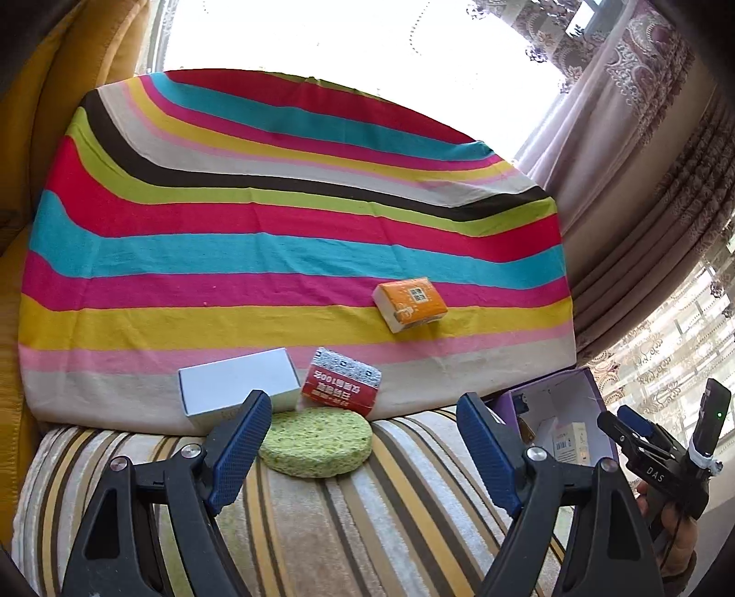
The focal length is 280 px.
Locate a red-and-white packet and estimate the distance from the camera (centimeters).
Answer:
(342,382), 21.4 centimeters

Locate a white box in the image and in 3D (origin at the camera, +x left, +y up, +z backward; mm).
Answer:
(239,388), at (82, -47, -173)

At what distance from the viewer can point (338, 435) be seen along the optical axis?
6.79 inches

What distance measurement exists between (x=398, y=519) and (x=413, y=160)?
2.235 feet

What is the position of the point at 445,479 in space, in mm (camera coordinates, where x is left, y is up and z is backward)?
(-54, -106, -158)

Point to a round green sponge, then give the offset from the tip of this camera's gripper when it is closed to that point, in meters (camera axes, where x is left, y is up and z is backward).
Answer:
(317, 442), offset (0.027, -0.042, -0.031)

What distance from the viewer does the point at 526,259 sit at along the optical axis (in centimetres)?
49.8

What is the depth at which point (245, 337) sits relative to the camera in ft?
0.783

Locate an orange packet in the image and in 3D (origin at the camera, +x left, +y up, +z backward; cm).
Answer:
(410,303), at (-5.0, 1.5, -29.6)

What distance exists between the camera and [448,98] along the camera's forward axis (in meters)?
0.528

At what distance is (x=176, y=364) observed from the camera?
0.653ft

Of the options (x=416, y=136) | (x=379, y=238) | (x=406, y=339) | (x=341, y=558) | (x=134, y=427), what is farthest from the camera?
(x=416, y=136)

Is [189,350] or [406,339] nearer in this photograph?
[189,350]

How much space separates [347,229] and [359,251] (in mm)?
45

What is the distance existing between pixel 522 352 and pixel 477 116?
0.640m

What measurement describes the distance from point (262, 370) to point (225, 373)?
0.089ft

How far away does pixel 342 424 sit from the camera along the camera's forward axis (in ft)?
0.615

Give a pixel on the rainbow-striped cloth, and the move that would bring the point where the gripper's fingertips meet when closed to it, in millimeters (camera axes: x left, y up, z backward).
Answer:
(230, 257), offset (144, 100, -150)

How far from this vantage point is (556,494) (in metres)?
0.051

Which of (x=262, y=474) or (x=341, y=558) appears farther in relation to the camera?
(x=262, y=474)

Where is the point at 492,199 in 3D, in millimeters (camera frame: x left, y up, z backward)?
(-280, 255, -525)

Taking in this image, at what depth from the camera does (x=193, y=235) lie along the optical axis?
0.911 ft
